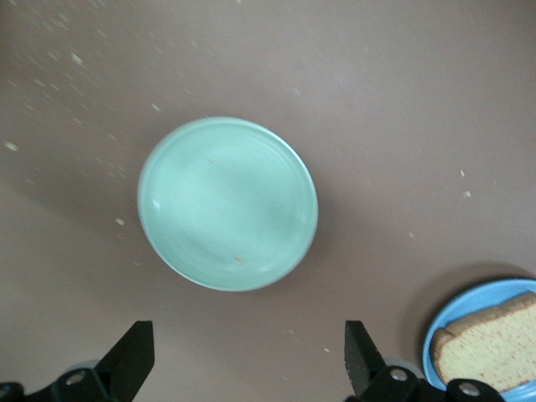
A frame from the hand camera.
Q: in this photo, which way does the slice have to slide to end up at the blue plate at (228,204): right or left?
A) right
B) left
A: B)
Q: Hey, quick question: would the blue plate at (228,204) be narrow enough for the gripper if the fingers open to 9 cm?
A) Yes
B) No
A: B)
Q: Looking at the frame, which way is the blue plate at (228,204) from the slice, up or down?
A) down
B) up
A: B)
